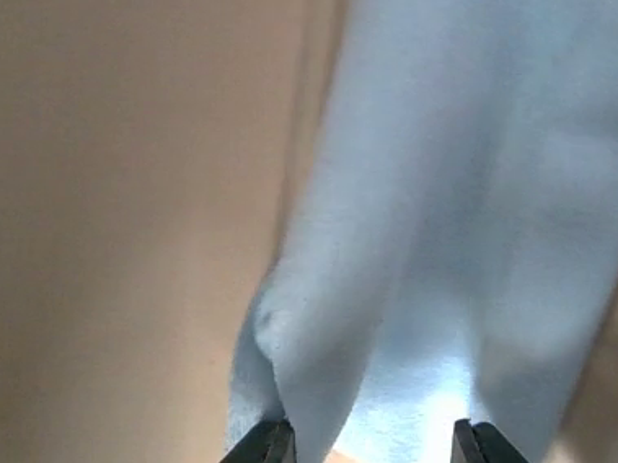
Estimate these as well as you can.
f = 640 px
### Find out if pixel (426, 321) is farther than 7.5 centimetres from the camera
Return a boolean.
true

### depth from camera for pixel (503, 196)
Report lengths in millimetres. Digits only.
91

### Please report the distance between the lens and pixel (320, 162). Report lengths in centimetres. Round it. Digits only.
10

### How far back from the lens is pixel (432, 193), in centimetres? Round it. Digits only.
9

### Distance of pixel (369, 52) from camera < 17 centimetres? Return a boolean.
true

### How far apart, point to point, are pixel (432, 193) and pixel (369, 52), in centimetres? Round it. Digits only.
2

